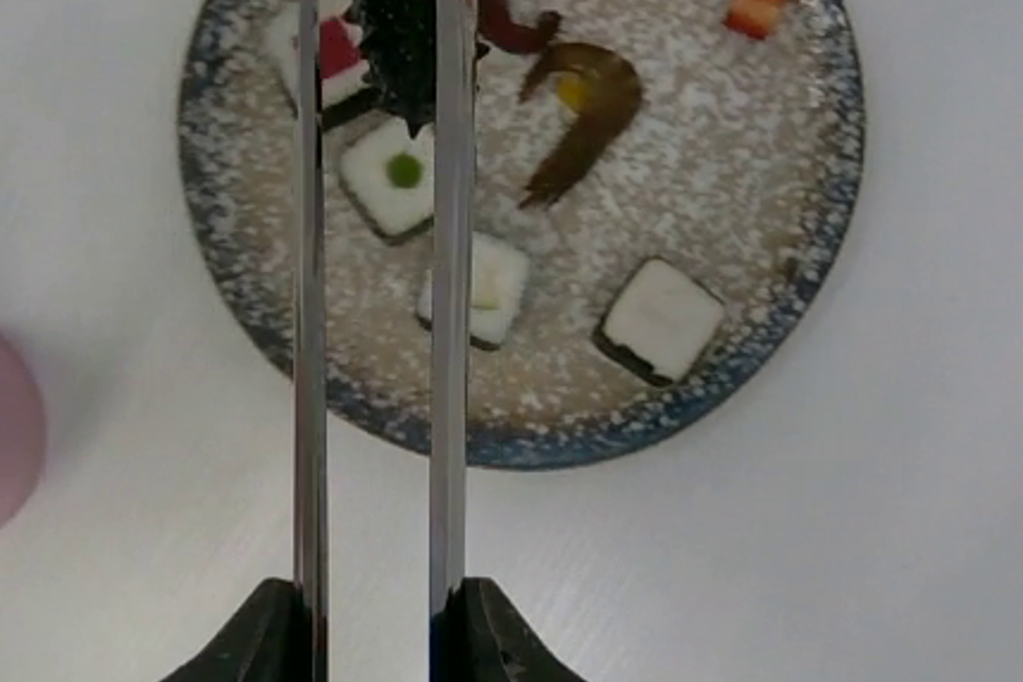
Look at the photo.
On screen, relative to the food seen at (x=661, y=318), is the speckled plate seen at (x=730, y=180) up or down? up
To place the white sushi roll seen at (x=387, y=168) at the food, which direction across the image would it travel, left or right? right
Starting from the food, which way in the image do you go to reach the white sushi roll: up or down? up
Does the food measure over 1.7cm across? yes
